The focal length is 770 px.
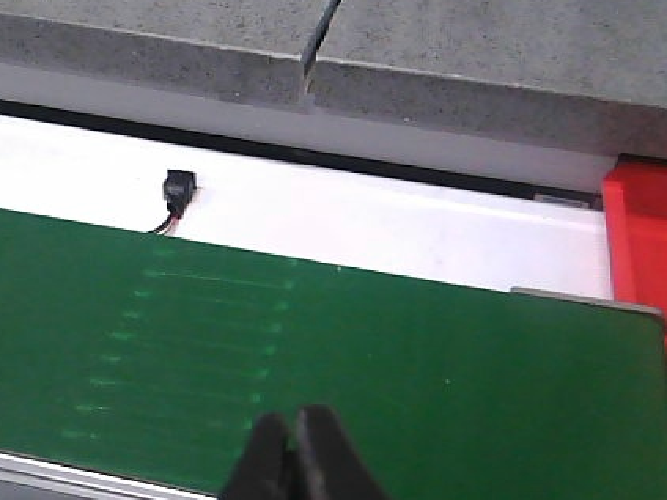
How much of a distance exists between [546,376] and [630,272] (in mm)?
147

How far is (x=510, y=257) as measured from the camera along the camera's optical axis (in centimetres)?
53.8

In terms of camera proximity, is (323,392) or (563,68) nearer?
(323,392)

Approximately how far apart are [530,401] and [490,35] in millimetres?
304

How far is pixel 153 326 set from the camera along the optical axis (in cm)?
37.8

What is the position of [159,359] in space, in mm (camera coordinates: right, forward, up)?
(-83, 363, -52)

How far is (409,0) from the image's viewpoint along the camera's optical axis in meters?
0.601

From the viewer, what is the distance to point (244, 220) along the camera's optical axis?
549 mm

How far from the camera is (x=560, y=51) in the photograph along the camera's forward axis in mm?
555

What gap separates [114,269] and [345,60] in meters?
0.225

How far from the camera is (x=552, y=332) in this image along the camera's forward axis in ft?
1.289

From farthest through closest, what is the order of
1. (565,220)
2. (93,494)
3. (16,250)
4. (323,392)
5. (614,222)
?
(565,220), (614,222), (16,250), (323,392), (93,494)

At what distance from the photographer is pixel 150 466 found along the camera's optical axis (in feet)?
1.057

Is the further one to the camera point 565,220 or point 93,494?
point 565,220

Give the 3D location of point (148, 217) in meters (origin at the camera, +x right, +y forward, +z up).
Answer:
(-0.132, 0.547, 0.023)

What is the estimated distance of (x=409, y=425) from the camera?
34.7 cm

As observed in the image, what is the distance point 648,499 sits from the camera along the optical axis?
33.1 centimetres

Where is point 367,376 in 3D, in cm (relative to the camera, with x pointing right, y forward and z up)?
(1.6, 36.5, -6.0)

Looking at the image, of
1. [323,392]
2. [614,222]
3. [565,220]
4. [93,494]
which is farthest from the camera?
[565,220]

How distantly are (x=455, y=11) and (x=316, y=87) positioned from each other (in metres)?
0.129

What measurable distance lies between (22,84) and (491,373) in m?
0.442

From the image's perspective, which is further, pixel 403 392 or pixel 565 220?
pixel 565 220

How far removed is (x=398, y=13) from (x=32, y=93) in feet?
0.969
